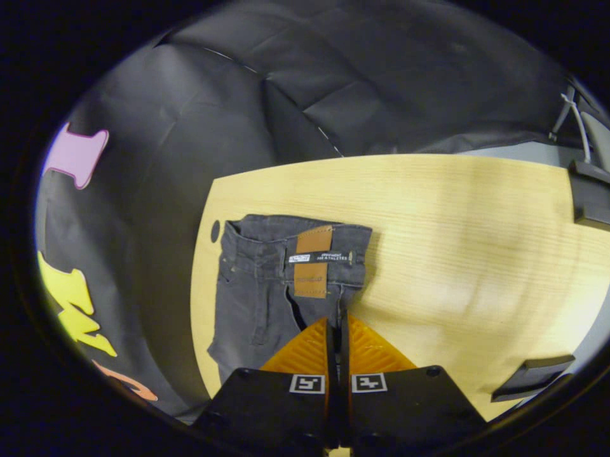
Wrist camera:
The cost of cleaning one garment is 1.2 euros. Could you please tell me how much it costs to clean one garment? 1.2 euros
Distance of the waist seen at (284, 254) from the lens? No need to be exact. around 23 cm
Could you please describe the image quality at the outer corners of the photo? Very dark, with heavy vignetting
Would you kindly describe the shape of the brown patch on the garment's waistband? The brown patch is roughly rectangular.
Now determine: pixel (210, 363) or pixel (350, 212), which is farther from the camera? pixel (210, 363)
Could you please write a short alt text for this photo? A gripper reaches toward dark grey trousers lying on a light wooden table, with black sheeting behind.
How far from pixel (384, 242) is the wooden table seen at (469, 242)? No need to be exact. around 7 cm
